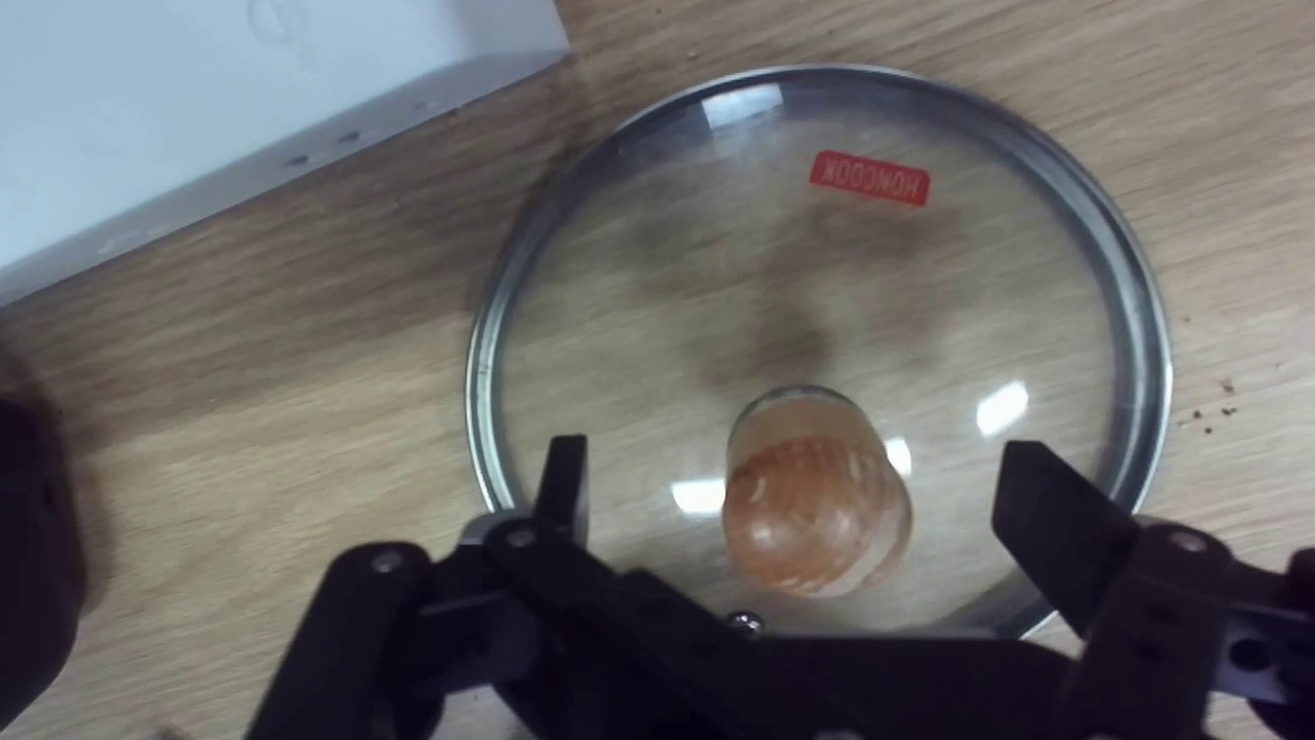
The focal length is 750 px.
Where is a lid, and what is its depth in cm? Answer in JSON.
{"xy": [824, 229], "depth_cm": 18.6}
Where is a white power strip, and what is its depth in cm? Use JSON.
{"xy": [180, 104], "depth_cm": 13.1}
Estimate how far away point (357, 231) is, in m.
0.198
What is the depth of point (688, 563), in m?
0.218
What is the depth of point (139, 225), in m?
0.163
